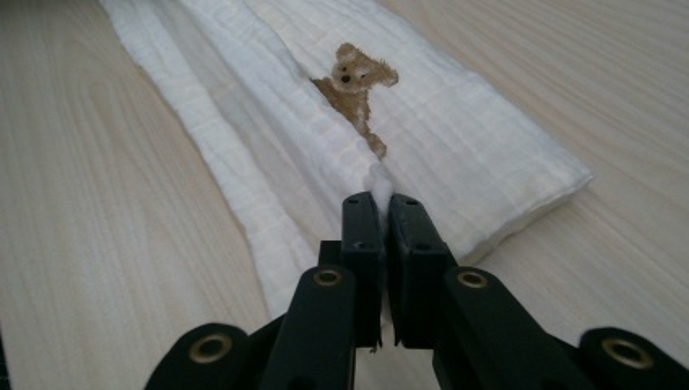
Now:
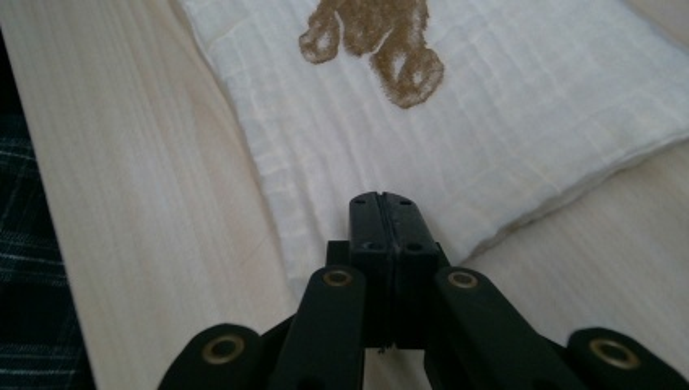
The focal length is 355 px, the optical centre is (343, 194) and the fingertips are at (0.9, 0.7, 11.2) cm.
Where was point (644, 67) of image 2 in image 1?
[535, 142]
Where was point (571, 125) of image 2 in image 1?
[491, 183]
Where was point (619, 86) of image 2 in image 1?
[521, 155]
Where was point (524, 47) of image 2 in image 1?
[447, 129]
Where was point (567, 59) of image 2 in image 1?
[481, 135]
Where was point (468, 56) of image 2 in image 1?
[404, 136]
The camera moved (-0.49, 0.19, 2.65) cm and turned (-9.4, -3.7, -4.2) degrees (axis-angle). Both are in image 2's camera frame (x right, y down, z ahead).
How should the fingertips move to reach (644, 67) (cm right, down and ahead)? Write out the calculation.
In image 1: (535, 142)
Lens distortion: small
Corrected for the turn = (535, 142) rotated by (9.4, 3.7, 4.2) degrees = (579, 94)
Shift in x = 579 - 644 = -65 px
Pixels from centre = 579 - 343 = 236 px
Depth = (focal length × move right - pixels from centre × move ahead) / shift = (355 × (-0.49) - 236 × 2.65) / (-65) = (-173.95 - 625.4) / (-65) = -799.35 / (-65) = 12.3 cm
Right of the camera = (x - centre x) × depth / focal length = (644 - 343) × 12.3 / 355 = 10.4 cm
Down from the camera = (y - centre y) × depth / focal length = (67 - 194) × 12.3 / 355 = -4.4 cm
Offset = (right, down, depth) - fingertips = (10.4, -4.4, 12.3) - (0.9, 0.7, 11.2) = (9.5, -5.1, 1.1) cm
Would the fingertips close on that exact spot? no
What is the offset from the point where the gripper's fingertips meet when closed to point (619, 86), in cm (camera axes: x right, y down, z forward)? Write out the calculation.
In image 1: (521, 155)
Lens distortion: small
Corrected for the turn = (521, 155) rotated by (9.4, 3.7, 4.2) degrees = (561, 107)
Shift in x = 561 - 619 = -58 px
Pixels from centre = 561 - 343 = 218 px
Depth = (focal length × move right - pixels from centre × move ahead) / shift = (355 × (-0.49) - 218 × 2.65) / (-58) = (-173.95 - 577.7) / (-58) = -751.65 / (-58) = 13.0 cm
Right of the camera = (x - centre x) × depth / focal length = (619 - 343) × 13.0 / 355 = 10.1 cm
Down from the camera = (y - centre y) × depth / focal length = (86 - 194) × 13.0 / 355 = -4.0 cm
Offset = (right, down, depth) - fingertips = (10.1, -4.0, 13.0) - (0.9, 0.7, 11.2) = (9.2, -4.7, 1.8) cm
Would the fingertips close on that exact spot? no
